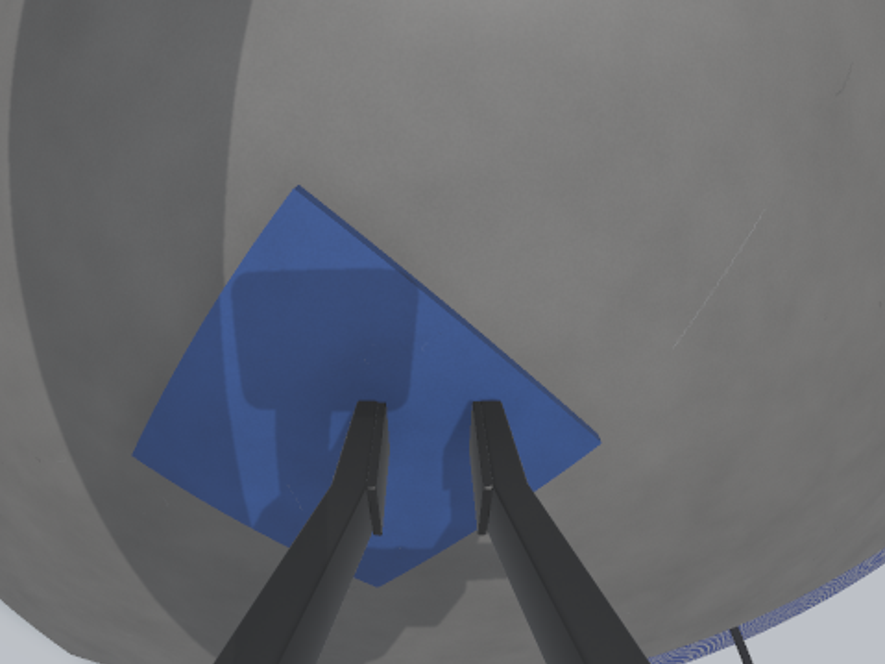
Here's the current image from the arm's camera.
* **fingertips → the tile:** 3.4 cm
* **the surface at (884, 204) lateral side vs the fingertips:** right
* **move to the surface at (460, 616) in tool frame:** 1.5 cm to the right, 13.3 cm down, 0.9 cm forward
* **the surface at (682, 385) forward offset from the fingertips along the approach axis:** 0.8 cm
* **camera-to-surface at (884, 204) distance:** 9.0 cm
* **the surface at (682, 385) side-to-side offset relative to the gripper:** 7.8 cm to the right
